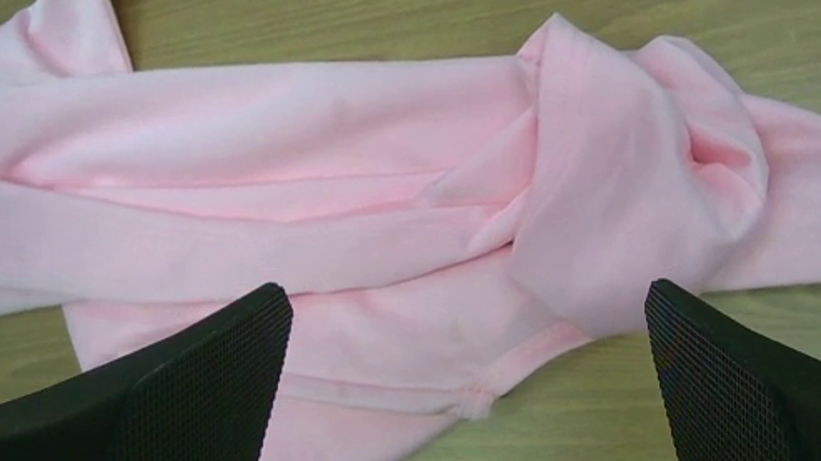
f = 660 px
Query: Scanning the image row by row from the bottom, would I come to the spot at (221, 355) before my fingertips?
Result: yes
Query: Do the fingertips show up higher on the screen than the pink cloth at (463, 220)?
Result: no
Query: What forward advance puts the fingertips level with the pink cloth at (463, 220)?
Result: 112 millimetres
